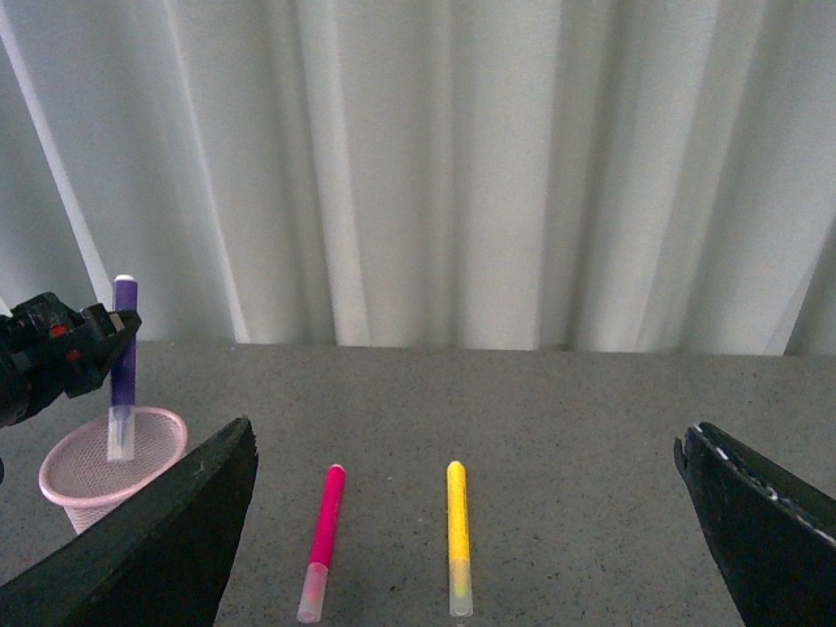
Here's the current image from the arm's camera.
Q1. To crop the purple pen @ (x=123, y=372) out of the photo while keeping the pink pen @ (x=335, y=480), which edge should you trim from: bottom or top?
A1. Top.

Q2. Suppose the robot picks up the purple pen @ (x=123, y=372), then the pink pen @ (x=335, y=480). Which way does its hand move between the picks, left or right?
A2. Right.

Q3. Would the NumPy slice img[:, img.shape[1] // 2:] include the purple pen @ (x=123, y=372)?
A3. No.

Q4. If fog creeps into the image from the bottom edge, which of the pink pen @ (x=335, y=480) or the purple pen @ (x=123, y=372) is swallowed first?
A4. The pink pen.

